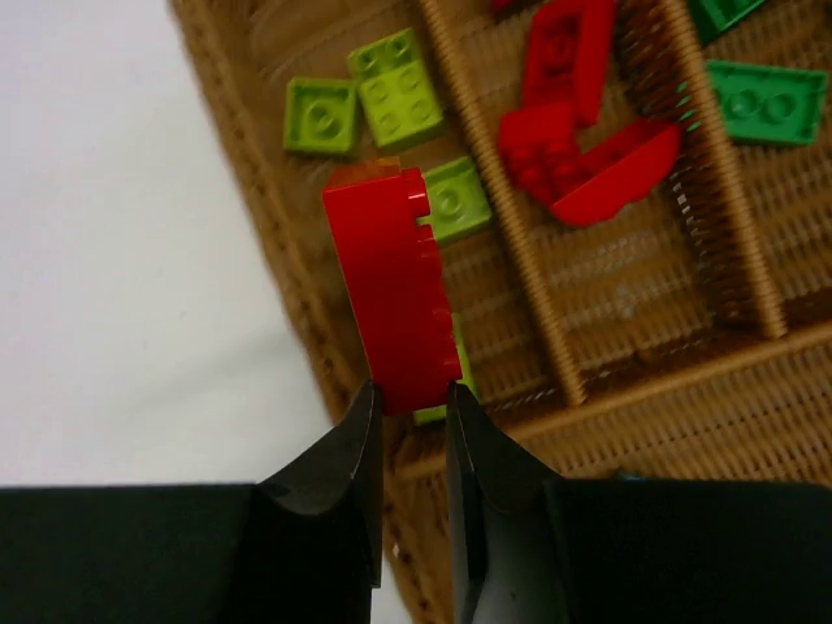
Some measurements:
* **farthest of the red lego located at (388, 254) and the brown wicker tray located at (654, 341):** brown wicker tray
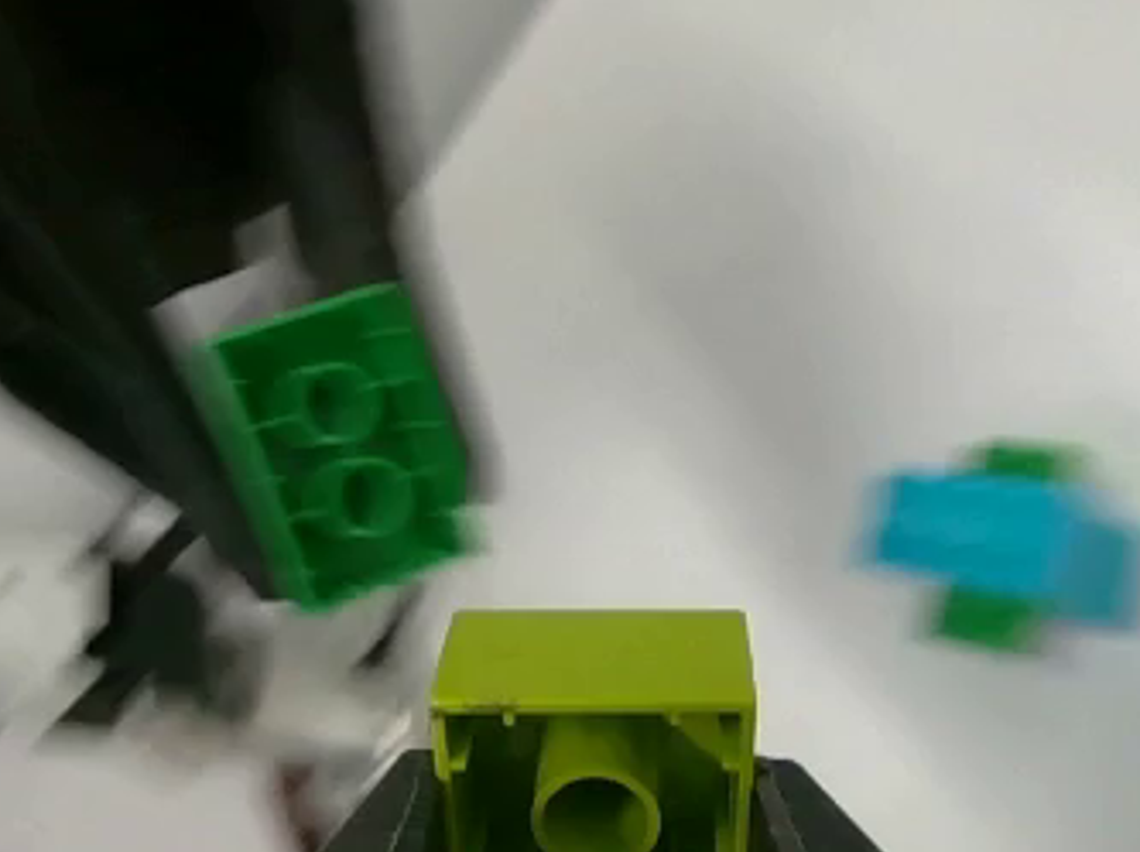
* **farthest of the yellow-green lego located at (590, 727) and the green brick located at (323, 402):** green brick
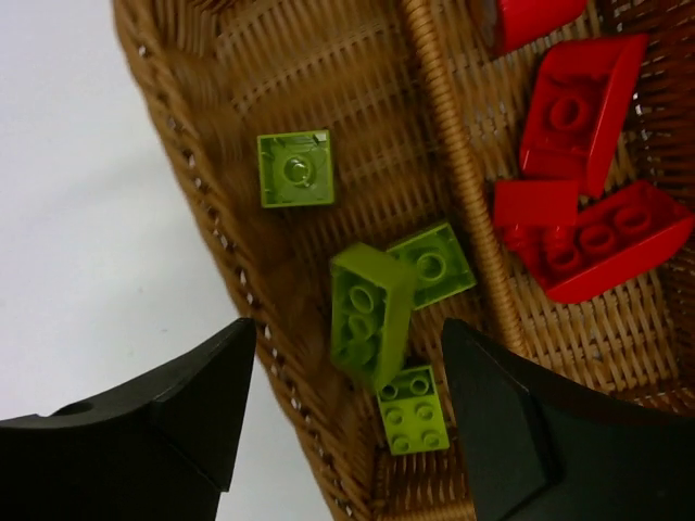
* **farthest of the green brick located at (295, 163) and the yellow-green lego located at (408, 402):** yellow-green lego
